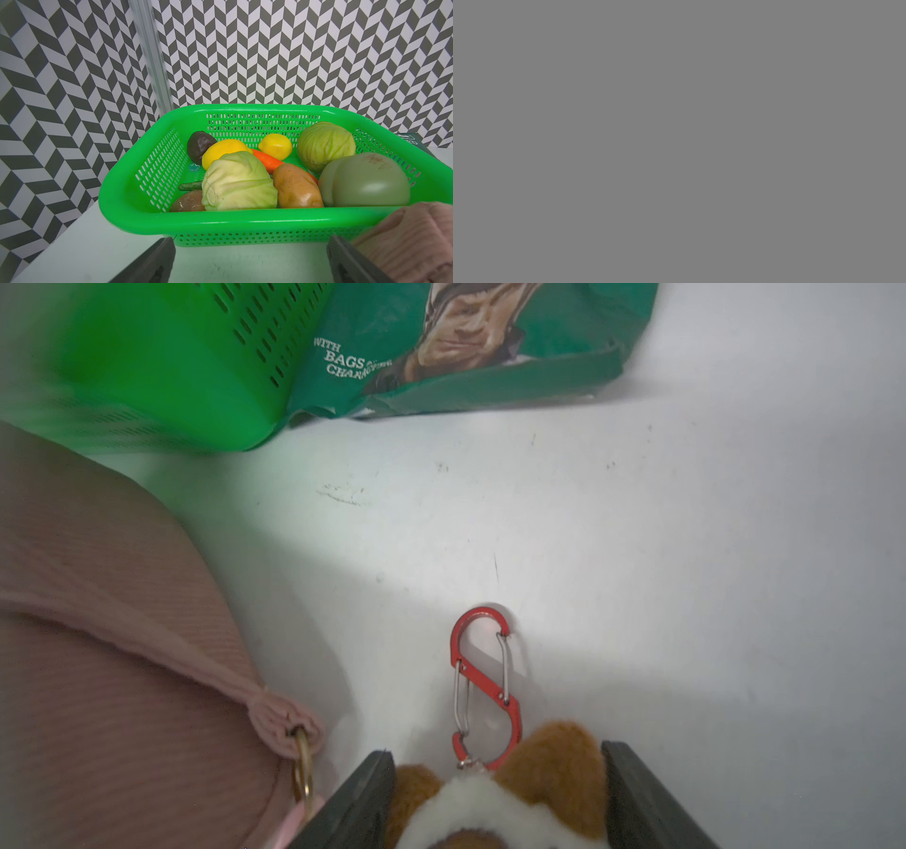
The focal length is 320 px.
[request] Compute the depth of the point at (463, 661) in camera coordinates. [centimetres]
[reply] 11.7cm
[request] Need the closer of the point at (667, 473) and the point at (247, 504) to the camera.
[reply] The point at (667, 473)
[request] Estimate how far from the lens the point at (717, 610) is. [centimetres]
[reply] 10.1cm
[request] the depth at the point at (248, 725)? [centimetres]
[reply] 11.5cm
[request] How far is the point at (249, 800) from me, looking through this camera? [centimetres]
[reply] 10.2cm
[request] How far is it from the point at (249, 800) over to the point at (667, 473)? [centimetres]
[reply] 17.9cm
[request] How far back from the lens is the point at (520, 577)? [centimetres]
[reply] 12.3cm
